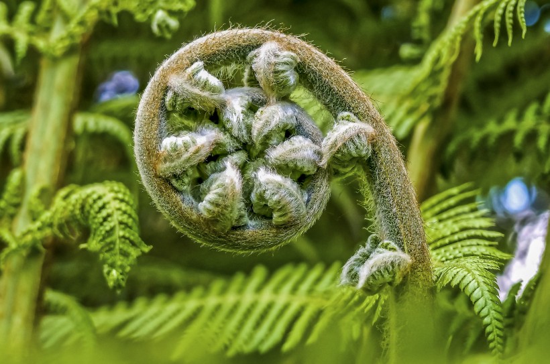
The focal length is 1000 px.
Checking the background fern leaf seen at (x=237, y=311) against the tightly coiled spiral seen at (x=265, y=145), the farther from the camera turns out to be the background fern leaf.
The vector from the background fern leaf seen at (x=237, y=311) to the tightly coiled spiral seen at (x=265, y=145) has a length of 12.2 centimetres.
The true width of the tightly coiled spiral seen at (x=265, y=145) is 6.3 centimetres.
